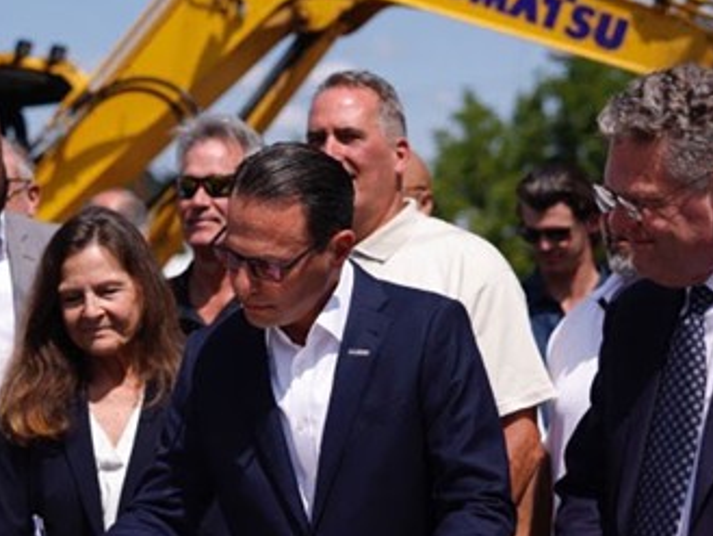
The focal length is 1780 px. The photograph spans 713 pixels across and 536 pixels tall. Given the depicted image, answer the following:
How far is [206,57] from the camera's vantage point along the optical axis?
1005 centimetres

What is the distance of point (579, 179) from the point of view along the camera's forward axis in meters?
7.21

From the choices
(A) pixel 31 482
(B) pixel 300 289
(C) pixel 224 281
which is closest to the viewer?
(B) pixel 300 289

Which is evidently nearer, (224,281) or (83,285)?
(83,285)

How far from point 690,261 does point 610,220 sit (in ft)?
0.50

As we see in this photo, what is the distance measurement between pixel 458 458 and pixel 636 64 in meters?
6.66

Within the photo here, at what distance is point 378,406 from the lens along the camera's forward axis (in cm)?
332

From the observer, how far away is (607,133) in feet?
10.2

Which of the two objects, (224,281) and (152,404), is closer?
(152,404)

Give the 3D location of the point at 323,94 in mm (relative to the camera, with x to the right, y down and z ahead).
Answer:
(-84, -447, 4607)

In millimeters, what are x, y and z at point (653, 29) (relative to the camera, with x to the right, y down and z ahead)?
(1584, -1273, 9615)

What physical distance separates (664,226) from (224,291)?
2.56m

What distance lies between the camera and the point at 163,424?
3.69 meters

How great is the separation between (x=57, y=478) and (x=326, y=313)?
2.88 ft

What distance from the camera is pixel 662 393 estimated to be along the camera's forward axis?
3139mm

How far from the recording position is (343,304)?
340 centimetres

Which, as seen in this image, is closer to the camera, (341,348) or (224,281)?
(341,348)

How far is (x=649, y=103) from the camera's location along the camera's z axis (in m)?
3.02

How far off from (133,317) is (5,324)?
430 millimetres

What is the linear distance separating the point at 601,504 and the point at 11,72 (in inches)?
291

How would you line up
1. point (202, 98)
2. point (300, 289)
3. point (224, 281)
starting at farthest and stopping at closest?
1. point (202, 98)
2. point (224, 281)
3. point (300, 289)

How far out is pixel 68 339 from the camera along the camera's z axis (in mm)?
4062

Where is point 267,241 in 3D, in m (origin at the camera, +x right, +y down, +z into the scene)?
(-0.16, -0.05, 3.25)
